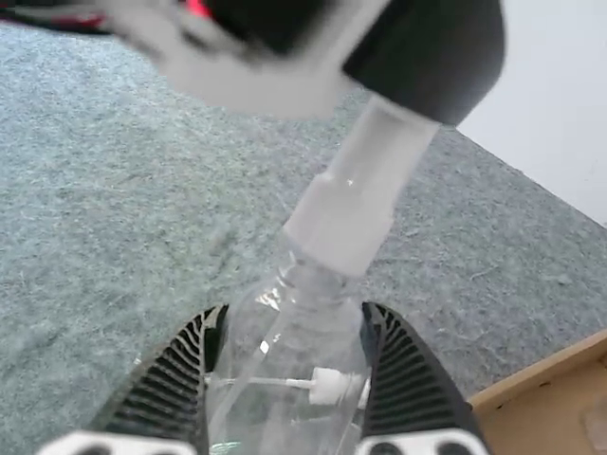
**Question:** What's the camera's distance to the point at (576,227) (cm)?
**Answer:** 38.4 centimetres

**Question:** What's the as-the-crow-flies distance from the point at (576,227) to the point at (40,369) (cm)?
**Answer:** 41.8 centimetres

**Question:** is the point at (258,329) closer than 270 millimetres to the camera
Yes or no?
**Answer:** Yes

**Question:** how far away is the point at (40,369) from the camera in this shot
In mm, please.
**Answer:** 225 millimetres

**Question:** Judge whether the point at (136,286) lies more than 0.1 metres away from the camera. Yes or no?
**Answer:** Yes

